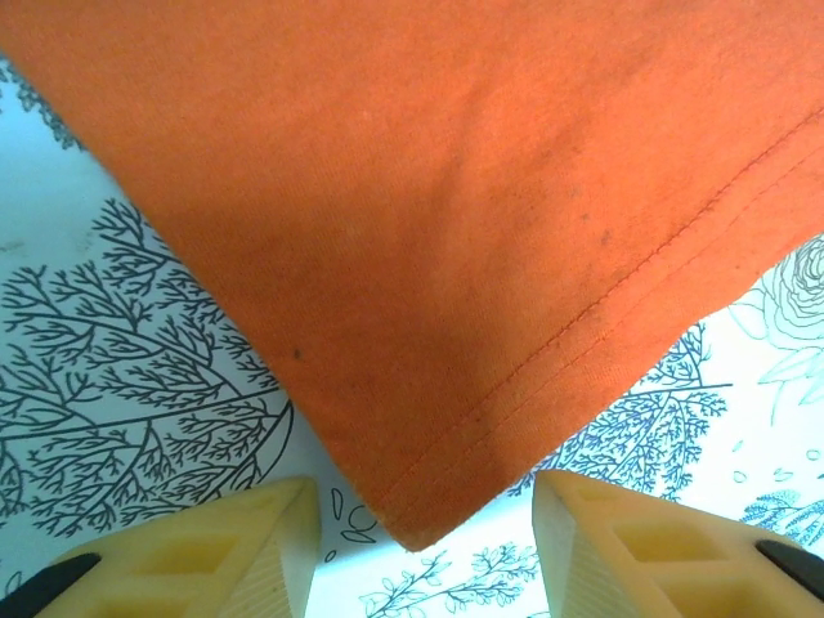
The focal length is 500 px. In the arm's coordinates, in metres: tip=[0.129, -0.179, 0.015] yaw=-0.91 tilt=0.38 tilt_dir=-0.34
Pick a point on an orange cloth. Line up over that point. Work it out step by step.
Orange cloth: at (461, 211)
Going straight down, the gripper lands at: (425, 492)
Error right in the image ≈ 0.007 m
Error up in the image ≈ 0.051 m
Image right, in the arm's axes = (cos(yaw), sin(yaw)) = (cos(-0.91), sin(-0.91)) = (0.614, -0.790)
Image up, in the arm's axes = (-sin(yaw), cos(yaw)) = (0.790, 0.614)
Move = error right · image right + error up · image up = 0.007 · (0.614, -0.790) + 0.051 · (0.790, 0.614) = (0.045, 0.026) m
New position = tip + move = (0.129, -0.179) + (0.045, 0.026) = (0.174, -0.153) m
Distance to move = √(0.045² + 0.026²) = 0.052 m
Lined up before the move (within 0.02 m)? 0.052 ≥ 0.02, so no
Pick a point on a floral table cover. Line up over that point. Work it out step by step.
Floral table cover: at (142, 408)
Going straight down, the gripper lands at: (425, 492)
Error right in the image ≈ -0.046 m
Error up in the image ≈ 0.023 m
Image right, in the arm's axes = (cos(yaw), sin(yaw)) = (cos(-0.91), sin(-0.91)) = (0.614, -0.790)
Image up, in the arm's axes = (-sin(yaw), cos(yaw)) = (0.790, 0.614)
Move = error right · image right + error up · image up = -0.046 · (0.614, -0.790) + 0.023 · (0.790, 0.614) = (-0.010, 0.050) m
New position = tip + move = (0.129, -0.179) + (-0.010, 0.050) = (0.119, -0.129) m
Distance to move = √((-0.010)² + 0.050²) = 0.051 m
Lined up before the move (within 0.02 m)? 0.051 ≥ 0.02, so no
